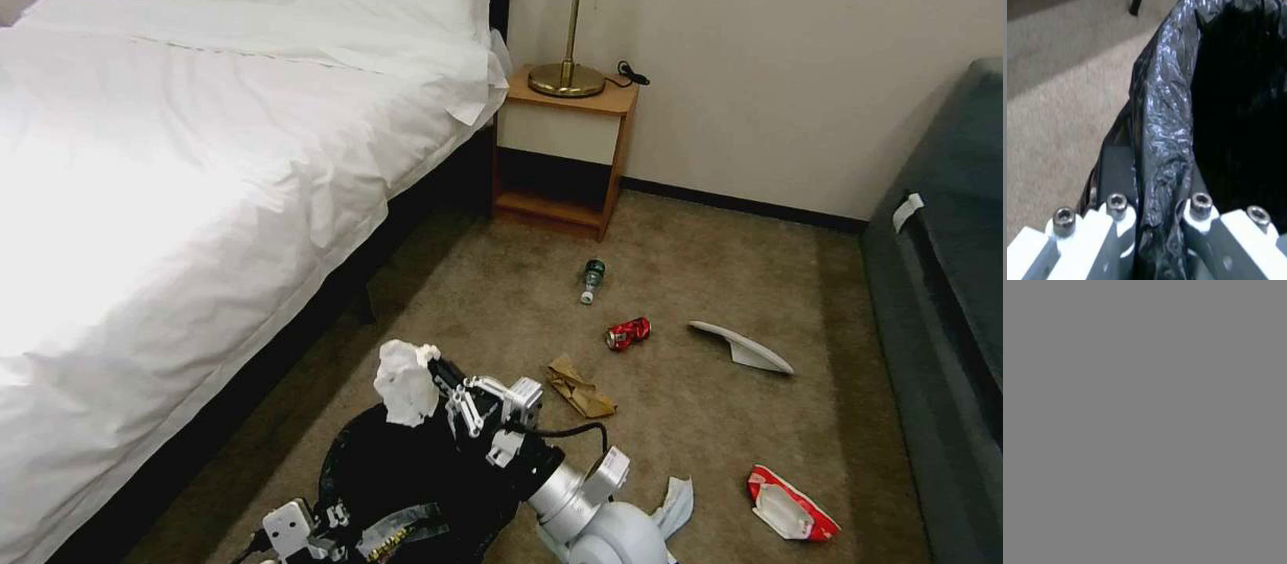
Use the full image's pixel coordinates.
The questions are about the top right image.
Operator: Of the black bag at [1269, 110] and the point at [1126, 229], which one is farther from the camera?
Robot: The black bag at [1269, 110]
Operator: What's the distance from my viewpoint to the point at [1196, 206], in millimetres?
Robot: Around 94 mm
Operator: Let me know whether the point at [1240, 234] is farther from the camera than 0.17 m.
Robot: No
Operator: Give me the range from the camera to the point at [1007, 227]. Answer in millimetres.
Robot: Around 379 mm
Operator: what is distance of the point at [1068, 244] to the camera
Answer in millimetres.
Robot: Around 84 mm
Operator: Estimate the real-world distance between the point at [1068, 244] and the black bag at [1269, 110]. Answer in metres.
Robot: Around 0.191 m
